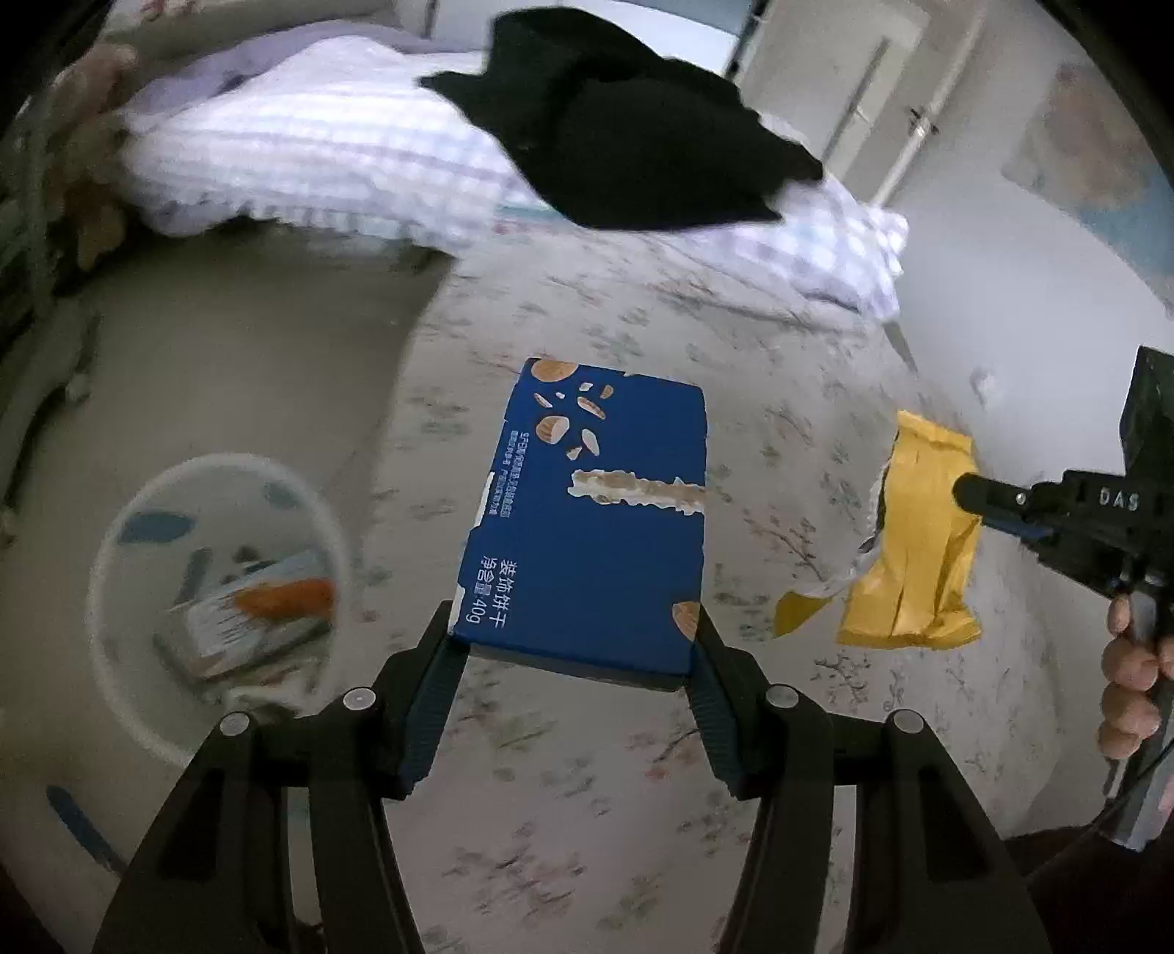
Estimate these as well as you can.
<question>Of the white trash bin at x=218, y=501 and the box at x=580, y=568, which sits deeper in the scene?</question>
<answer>The white trash bin.</answer>
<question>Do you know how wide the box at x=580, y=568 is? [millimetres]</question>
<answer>Approx. 57 mm.</answer>
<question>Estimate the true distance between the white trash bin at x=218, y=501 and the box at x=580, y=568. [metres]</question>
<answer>Approx. 0.268 m.</answer>
